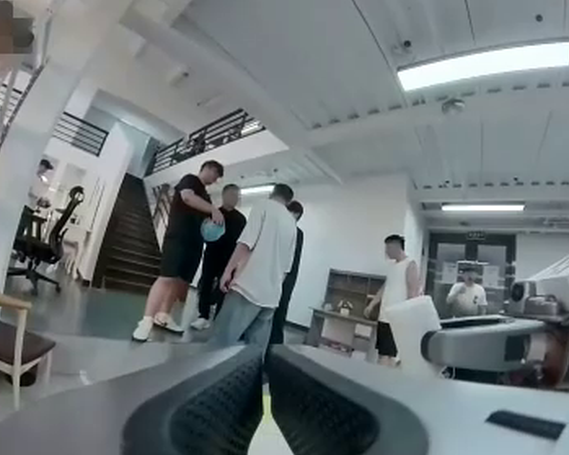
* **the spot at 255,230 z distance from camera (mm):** 1684
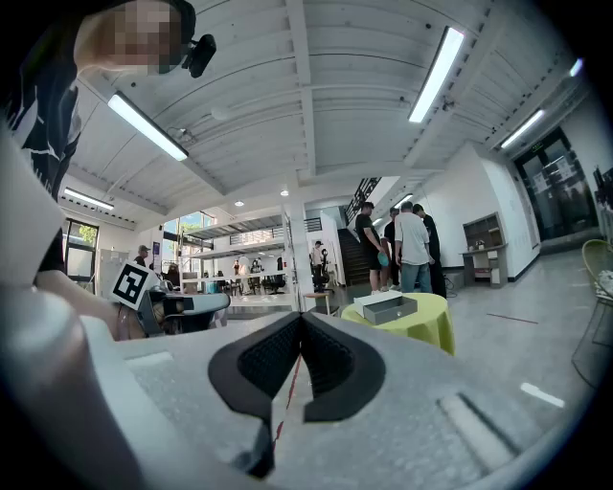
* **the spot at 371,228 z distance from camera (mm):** 2446
